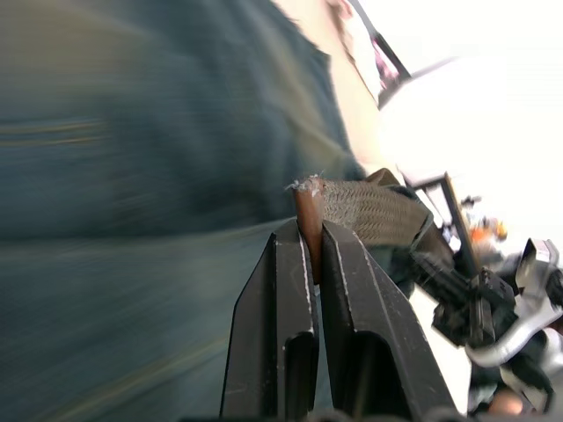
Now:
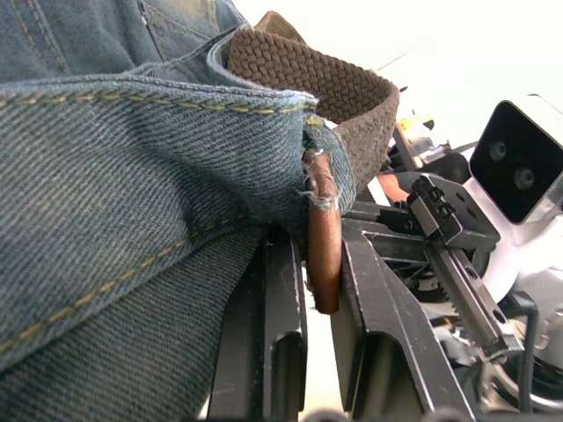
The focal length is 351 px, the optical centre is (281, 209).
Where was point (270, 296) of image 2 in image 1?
on the gripper
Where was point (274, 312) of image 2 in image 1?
on the gripper
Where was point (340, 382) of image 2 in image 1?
on the gripper
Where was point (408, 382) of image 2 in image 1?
on the gripper
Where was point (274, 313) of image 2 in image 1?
on the gripper
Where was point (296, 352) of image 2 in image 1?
on the gripper
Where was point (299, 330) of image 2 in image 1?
on the gripper
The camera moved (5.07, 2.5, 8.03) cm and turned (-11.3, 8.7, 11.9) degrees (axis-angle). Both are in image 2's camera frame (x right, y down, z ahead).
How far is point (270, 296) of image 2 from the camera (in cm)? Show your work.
Match in image 1: it moves with the camera, so can't triangulate
Depth by eye ≈ 6.6 cm
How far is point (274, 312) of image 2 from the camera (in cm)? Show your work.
Match in image 1: it moves with the camera, so can't triangulate
Depth by eye ≈ 6.4 cm
